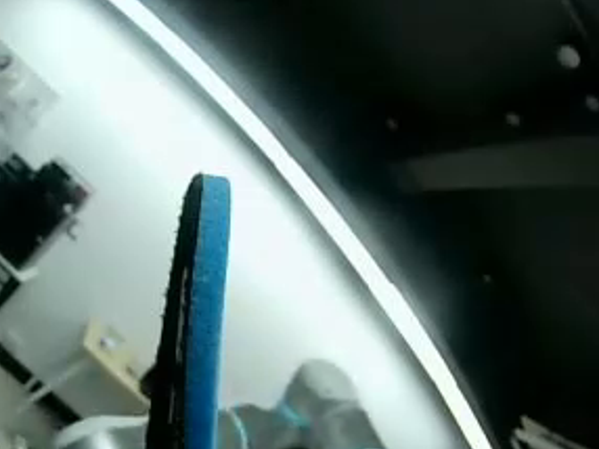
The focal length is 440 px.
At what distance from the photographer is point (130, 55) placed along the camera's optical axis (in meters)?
3.016

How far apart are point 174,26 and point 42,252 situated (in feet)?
5.711

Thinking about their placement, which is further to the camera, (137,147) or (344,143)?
(344,143)

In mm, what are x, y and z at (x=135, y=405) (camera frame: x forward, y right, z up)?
(2933, -1212, -1338)

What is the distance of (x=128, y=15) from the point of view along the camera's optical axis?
2749 millimetres

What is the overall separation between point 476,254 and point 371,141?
1.263 metres

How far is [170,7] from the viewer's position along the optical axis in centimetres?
283.7

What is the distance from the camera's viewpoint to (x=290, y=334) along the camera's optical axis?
11.137ft

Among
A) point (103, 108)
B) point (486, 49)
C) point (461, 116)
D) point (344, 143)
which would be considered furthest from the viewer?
point (344, 143)

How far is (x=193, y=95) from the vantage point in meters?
3.191

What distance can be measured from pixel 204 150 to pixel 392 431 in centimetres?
298.6

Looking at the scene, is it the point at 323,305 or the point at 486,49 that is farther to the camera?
the point at 323,305

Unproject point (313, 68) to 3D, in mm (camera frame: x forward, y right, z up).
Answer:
(3218, 145, 1183)

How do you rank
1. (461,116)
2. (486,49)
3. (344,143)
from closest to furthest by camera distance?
(486,49)
(461,116)
(344,143)

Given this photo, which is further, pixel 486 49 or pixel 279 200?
pixel 279 200

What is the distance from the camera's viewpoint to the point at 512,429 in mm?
3792

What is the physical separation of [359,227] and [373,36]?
4.386 ft

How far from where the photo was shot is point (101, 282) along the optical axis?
2821 mm

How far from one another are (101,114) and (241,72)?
1032mm

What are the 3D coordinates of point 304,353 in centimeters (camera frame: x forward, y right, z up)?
(344.4, 5.6, -102.0)

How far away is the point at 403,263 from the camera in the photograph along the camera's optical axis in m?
3.448

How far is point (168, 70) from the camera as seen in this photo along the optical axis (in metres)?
3.127

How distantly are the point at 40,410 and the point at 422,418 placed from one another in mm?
3452
